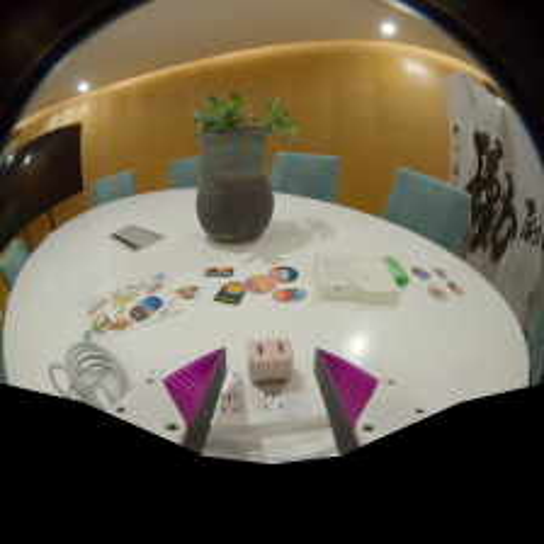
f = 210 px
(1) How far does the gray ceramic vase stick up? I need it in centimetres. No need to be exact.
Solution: 27
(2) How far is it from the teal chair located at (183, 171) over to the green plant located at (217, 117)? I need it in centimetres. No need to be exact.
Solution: 134
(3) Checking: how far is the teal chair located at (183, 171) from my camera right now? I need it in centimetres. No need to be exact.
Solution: 143
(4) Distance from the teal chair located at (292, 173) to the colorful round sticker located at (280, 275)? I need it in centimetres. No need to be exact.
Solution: 115
